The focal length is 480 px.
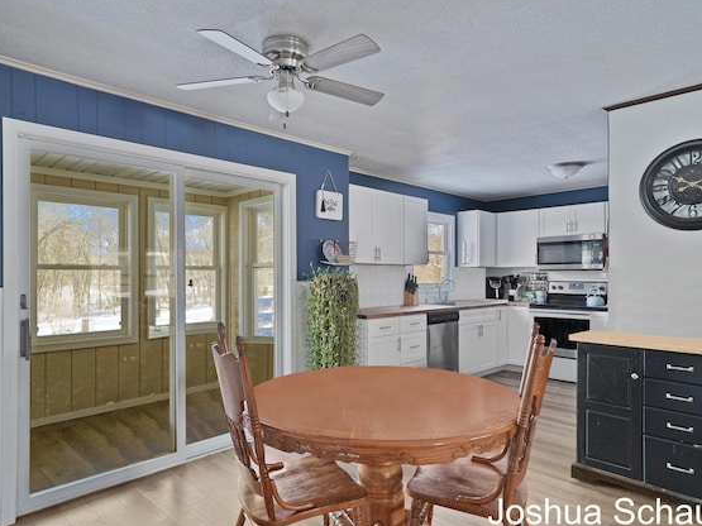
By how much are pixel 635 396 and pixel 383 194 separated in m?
2.98

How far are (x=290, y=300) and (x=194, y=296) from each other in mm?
805

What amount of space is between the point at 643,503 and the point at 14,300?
3.58m

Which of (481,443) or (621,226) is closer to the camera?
(481,443)

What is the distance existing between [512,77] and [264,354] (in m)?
2.68

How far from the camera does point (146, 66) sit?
2.54 metres

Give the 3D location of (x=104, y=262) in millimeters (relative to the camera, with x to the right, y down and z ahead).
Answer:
(-1561, -4, 2964)

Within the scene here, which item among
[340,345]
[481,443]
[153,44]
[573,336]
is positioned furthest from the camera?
[340,345]

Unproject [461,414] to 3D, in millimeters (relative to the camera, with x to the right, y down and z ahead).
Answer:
(394, 543, 1719)

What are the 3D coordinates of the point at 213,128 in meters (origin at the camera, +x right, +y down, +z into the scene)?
(-0.99, -0.97, 3.39)

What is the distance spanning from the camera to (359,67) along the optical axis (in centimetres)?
258

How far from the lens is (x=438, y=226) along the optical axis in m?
6.42

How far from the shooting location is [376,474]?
1.93 meters

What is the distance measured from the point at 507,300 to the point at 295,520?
5.59m

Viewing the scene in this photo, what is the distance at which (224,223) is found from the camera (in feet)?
11.7

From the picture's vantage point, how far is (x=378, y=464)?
1.47 m

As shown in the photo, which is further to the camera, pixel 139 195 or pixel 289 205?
pixel 289 205

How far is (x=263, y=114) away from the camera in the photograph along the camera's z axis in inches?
131

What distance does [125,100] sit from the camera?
2930mm

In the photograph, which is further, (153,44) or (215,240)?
(215,240)

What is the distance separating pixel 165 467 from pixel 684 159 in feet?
12.4

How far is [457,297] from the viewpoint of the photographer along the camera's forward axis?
6.56 m

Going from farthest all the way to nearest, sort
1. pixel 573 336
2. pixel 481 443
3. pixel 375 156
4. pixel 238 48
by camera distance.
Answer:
pixel 375 156 → pixel 573 336 → pixel 238 48 → pixel 481 443
